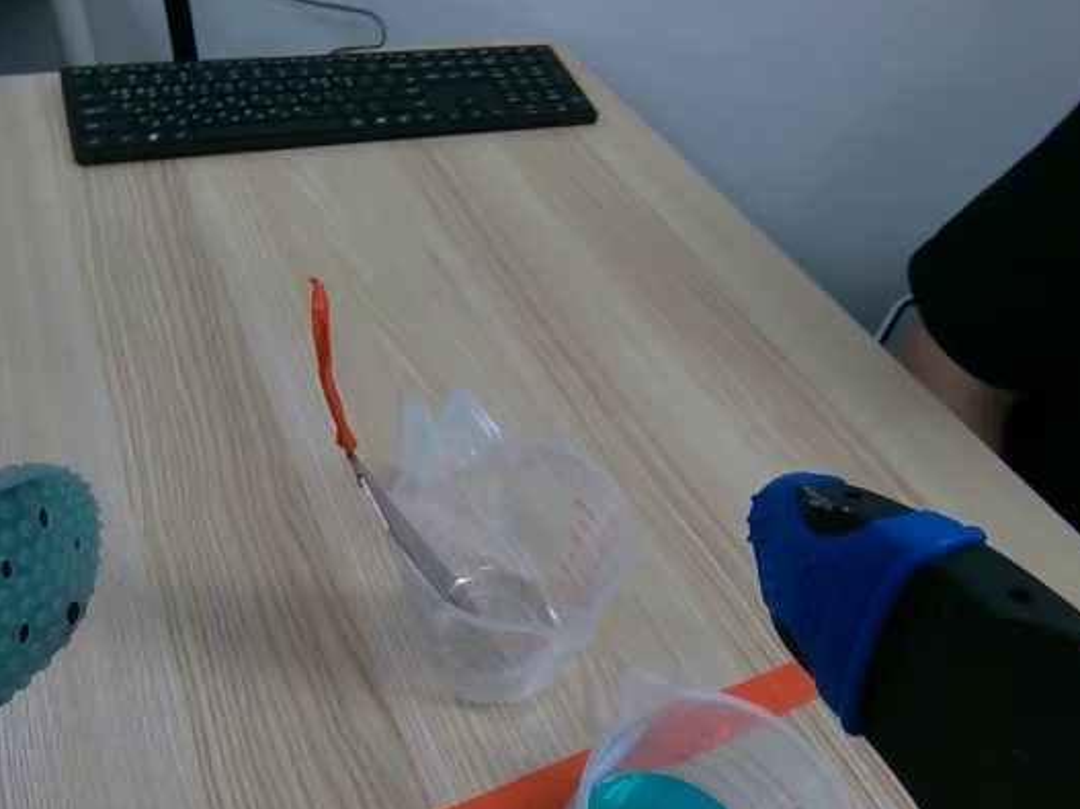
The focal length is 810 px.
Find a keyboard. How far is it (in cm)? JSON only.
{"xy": [167, 109], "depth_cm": 60.4}
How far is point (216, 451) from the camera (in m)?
0.42
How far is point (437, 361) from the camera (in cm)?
49.1
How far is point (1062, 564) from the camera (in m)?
0.45
